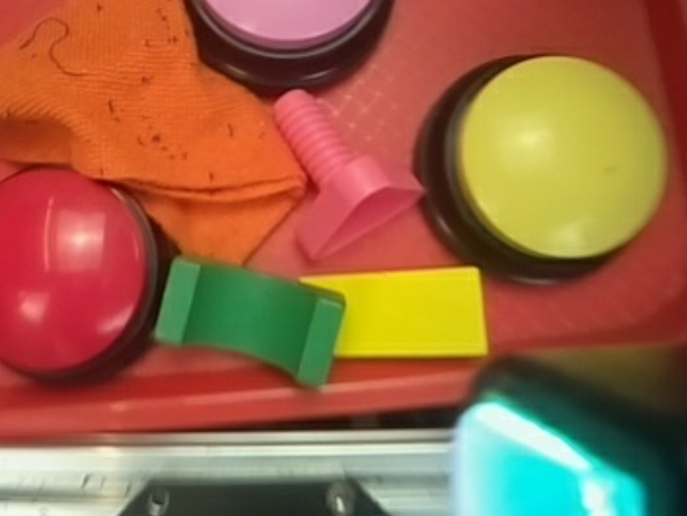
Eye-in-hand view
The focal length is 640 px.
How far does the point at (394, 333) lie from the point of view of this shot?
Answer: Looks like 23.7 cm.
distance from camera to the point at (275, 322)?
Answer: Estimated at 22.1 cm.
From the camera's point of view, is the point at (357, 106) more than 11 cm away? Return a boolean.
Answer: true
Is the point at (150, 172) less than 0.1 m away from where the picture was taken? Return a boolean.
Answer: false
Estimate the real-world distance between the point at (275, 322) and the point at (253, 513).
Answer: I get 6.4 cm.
